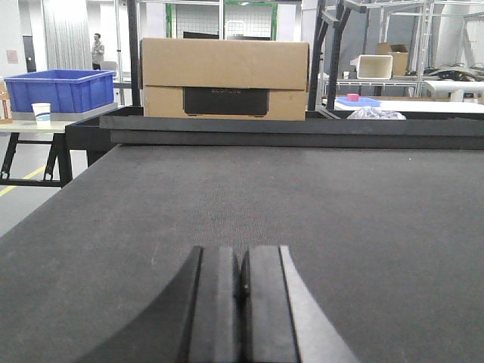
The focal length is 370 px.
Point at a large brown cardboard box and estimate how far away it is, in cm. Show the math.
Position in the image: (199, 79)
Edges: (142, 77), (307, 81)
Apparent size = √((307 − 142)² + (81 − 77)²) = 165 px
True size ≈ 44.5 cm
Depth = focal length × true size / apparent size = 370 × 44.5 / 165 = 99.8 cm
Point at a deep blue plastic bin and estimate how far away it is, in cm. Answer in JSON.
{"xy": [72, 91], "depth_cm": 152.2}
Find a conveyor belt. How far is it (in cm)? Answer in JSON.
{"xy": [380, 227], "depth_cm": 56.5}
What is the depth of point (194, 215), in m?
0.593
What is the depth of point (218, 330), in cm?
7.8
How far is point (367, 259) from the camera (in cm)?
47.5
